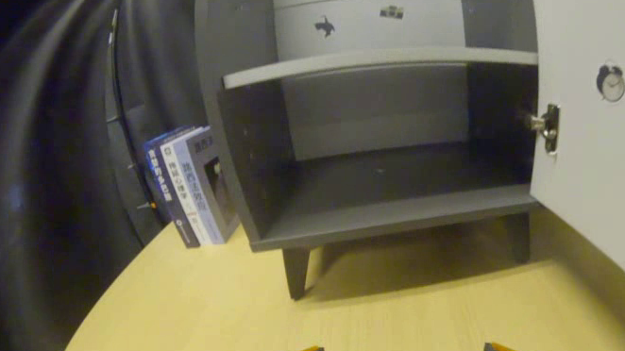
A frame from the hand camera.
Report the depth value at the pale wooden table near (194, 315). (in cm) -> 41.1cm
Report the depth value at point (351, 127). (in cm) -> 60.3cm
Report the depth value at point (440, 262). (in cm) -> 39.9cm
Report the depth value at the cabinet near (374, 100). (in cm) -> 58.0cm
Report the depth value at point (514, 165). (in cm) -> 41.3cm
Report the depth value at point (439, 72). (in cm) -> 54.7cm
